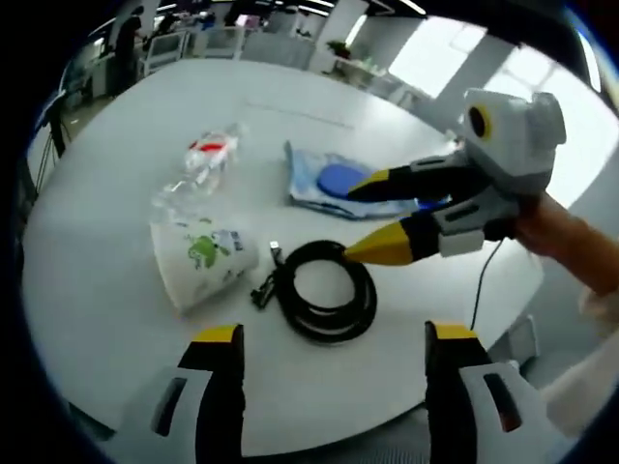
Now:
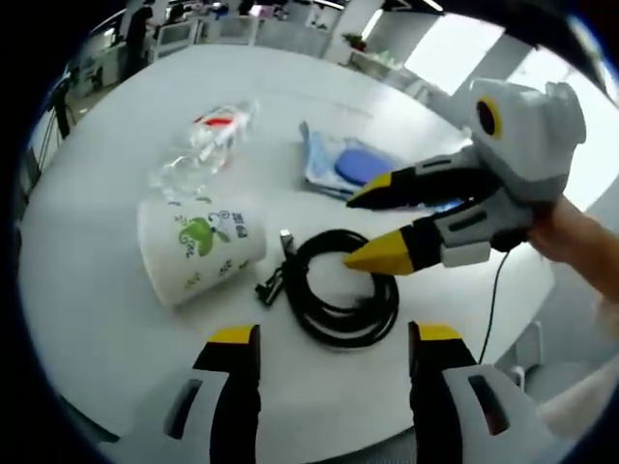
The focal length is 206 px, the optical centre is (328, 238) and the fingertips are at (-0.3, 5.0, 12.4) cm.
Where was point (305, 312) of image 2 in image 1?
[294, 312]
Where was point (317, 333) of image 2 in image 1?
[305, 331]
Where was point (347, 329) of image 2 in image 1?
[332, 326]
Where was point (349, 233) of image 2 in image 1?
[331, 243]
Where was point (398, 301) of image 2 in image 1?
[377, 298]
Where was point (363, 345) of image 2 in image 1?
[346, 340]
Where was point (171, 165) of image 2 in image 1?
[172, 190]
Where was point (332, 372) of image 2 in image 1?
[320, 365]
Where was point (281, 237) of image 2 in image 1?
[271, 249]
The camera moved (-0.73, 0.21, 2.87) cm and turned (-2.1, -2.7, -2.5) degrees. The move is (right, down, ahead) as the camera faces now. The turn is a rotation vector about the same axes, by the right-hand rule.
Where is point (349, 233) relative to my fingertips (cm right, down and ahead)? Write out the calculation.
Same point in image 1: (331, 243)
Lens distortion: small
Corrected for the turn = (331, 243) rotated by (2.1, 2.7, 2.5) degrees = (341, 236)
Disparity in x = 341 - 349 = -8 px, too small to triangulate
Depth by eye ≈ 20.4 cm
Right of the camera = (x - centre x) × depth / focal length = (349 - 328) × 20.4 / 206 = 2.1 cm
Down from the camera = (y - centre y) × depth / focal length = (233 - 238) × 20.4 / 206 = -0.5 cm
From the fingertips = (right, down, depth) - fingertips = (2.1, -0.5, 20.4) - (-0.3, 5.0, 12.4) = (2.4, -5.5, 8.0) cm
Between the fingers? no
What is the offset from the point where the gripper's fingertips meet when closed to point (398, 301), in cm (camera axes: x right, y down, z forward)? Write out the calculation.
Same point in image 1: (377, 298)
Lens distortion: too large to triangulate
Depth by eye ≈ 18.4 cm
Right of the camera ≈ 6.8 cm
Down from the camera ≈ 6.1 cm
From the fingertips = (right, down, depth) - fingertips = (6.8, 6.1, 18.4) - (-0.3, 5.0, 12.4) = (7.1, 1.1, 6.0) cm
Between the fingers? no
